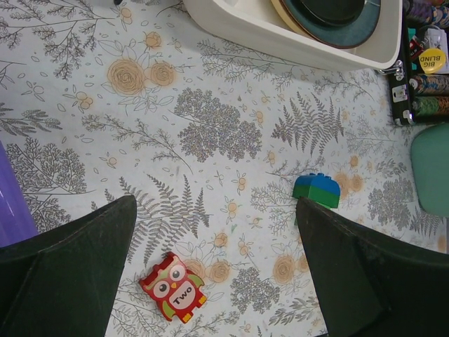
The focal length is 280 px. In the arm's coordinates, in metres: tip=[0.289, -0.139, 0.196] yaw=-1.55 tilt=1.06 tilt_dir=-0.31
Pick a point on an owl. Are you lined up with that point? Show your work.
Owl: pixel (170, 284)
Going straight down, the gripper lands at: (137, 200)
Error right in the image ≈ 0.035 m
Error up in the image ≈ -0.091 m
Image right, in the arm's axes = (cos(yaw), sin(yaw)) = (cos(-1.55), sin(-1.55)) = (0.021, -1.000)
Image up, in the arm's axes = (-sin(yaw), cos(yaw)) = (1.000, 0.021)
Move = error right × image right + error up × image up = 0.035 × (0.021, -1.000) + (-0.091) × (1.000, 0.021) = (-0.090, -0.037) m
New position = tip + move = (0.289, -0.139) + (-0.090, -0.037) = (0.199, -0.176) m
Length of the move = √((-0.090)² + (-0.037)²) = 0.097 m
Lined up (within 0.02 m)? 0.097 ≥ 0.02, so no
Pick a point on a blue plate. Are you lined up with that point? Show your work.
Blue plate: pixel (351, 35)
Going straight down, the gripper lands at: (137, 200)
Error right in the image ≈ 0.297 m
Error up in the image ≈ 0.248 m
Image right, in the arm's axes = (cos(yaw), sin(yaw)) = (cos(-1.55), sin(-1.55)) = (0.021, -1.000)
Image up, in the arm's axes = (-sin(yaw), cos(yaw)) = (1.000, 0.021)
Move = error right × image right + error up × image up = 0.297 × (0.021, -1.000) + 0.248 × (1.000, 0.021) = (0.254, -0.292) m
New position = tip + move = (0.289, -0.139) + (0.254, -0.292) = (0.543, -0.431) m
Length of the move = √(0.254² + (-0.292)²) = 0.387 m
Lined up (within 0.02 m)? 0.387 ≥ 0.02, so no
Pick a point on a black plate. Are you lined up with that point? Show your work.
Black plate: pixel (326, 12)
Going straight down, the gripper lands at: (137, 200)
Error right in the image ≈ 0.249 m
Error up in the image ≈ 0.271 m
Image right, in the arm's axes = (cos(yaw), sin(yaw)) = (cos(-1.55), sin(-1.55)) = (0.021, -1.000)
Image up, in the arm's axes = (-sin(yaw), cos(yaw)) = (1.000, 0.021)
Move = error right × image right + error up × image up = 0.249 × (0.021, -1.000) + 0.271 × (1.000, 0.021) = (0.276, -0.243) m
New position = tip + move = (0.289, -0.139) + (0.276, -0.243) = (0.565, -0.382) m
Length of the move = √(0.276² + (-0.243)²) = 0.368 m
Lined up (within 0.02 m)? 0.368 ≥ 0.02, so no
